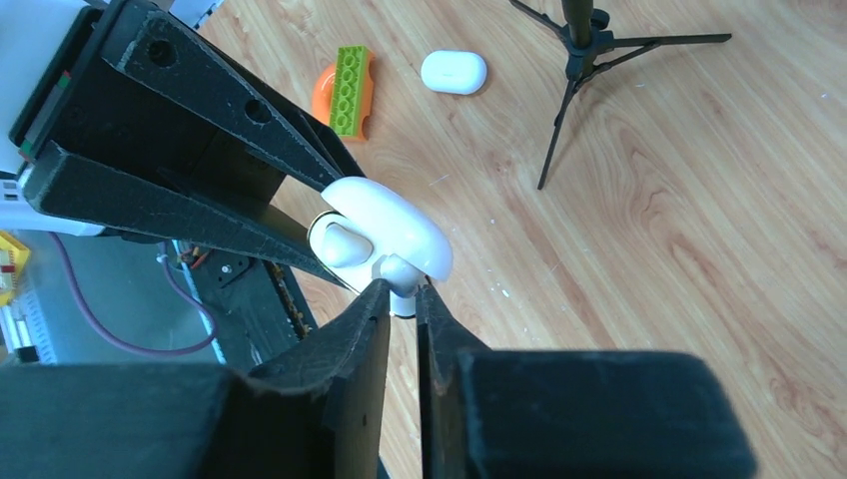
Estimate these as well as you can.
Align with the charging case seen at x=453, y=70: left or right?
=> right
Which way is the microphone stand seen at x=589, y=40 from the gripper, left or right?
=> right
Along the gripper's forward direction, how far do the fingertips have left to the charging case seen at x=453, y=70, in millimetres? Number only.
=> 309
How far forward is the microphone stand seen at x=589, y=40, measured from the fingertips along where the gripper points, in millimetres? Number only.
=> 230
